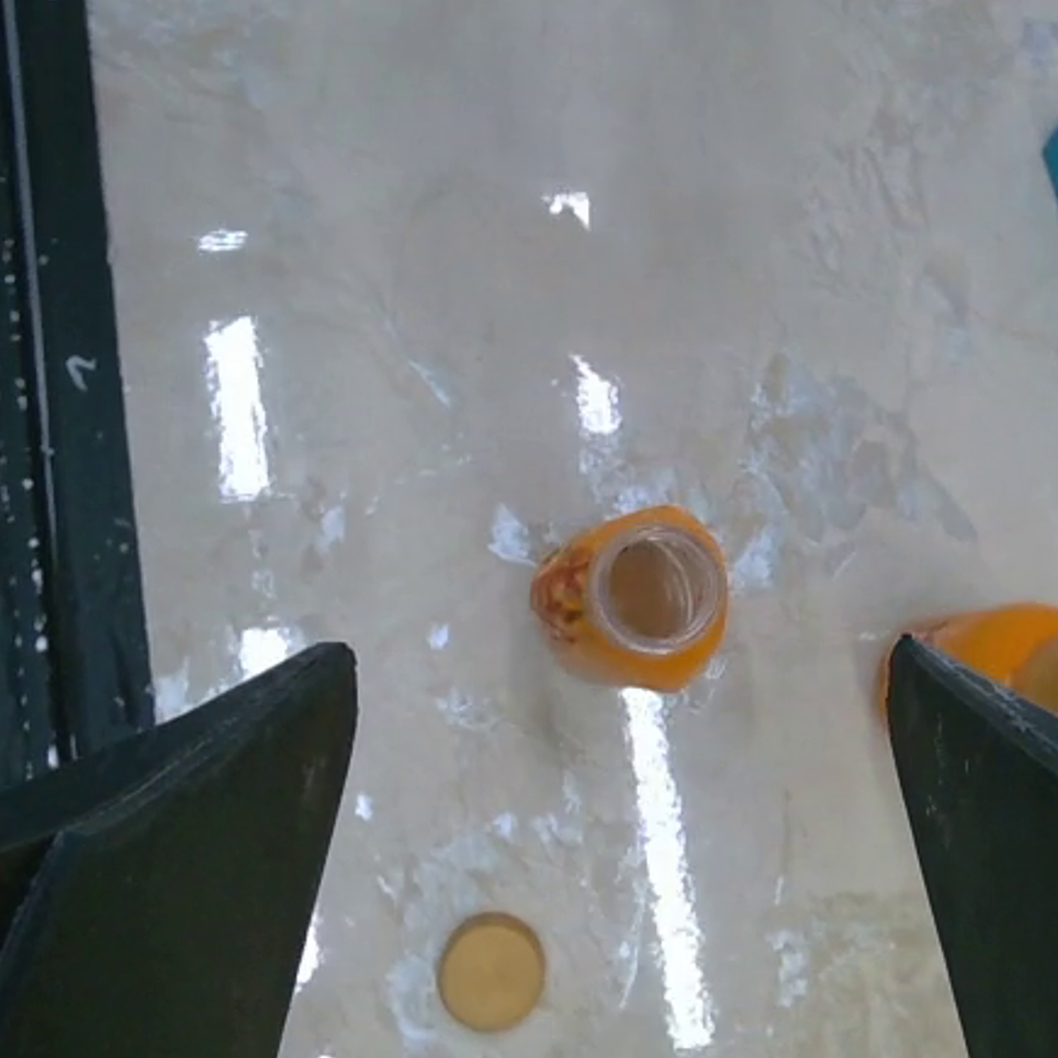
Q: Is the width of one of the bottle caps too great for fingers that open to 0.059 m? Answer yes or no.
A: no
Q: To head to one of the bottle caps, should the open bottle move down or up in the image?
A: down
